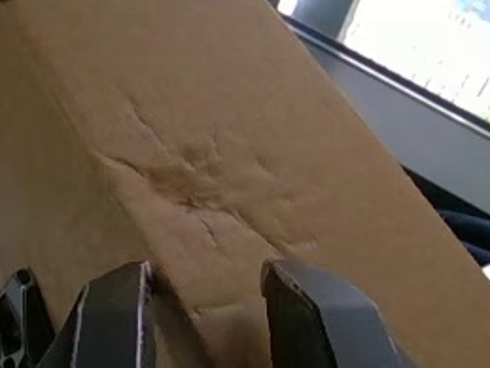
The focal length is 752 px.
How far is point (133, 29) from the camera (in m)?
0.140
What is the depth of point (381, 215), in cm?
13.6
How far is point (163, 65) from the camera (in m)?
0.136
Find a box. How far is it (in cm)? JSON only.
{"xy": [207, 137], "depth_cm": 12.8}
